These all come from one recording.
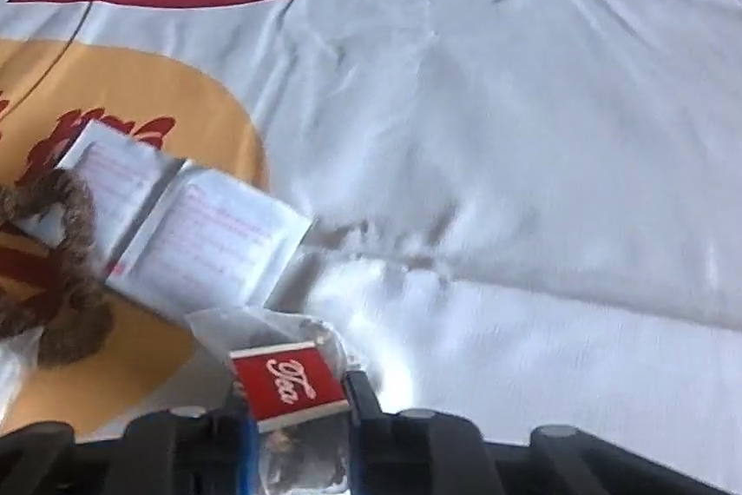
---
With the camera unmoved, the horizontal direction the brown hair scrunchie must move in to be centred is right.
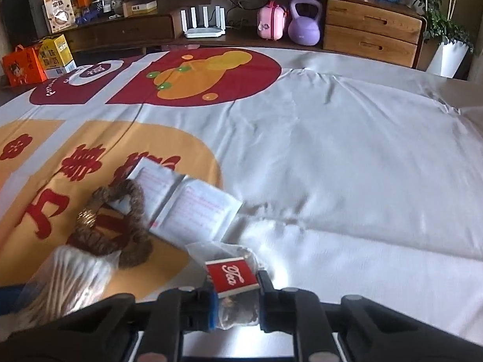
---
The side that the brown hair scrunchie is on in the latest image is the left.
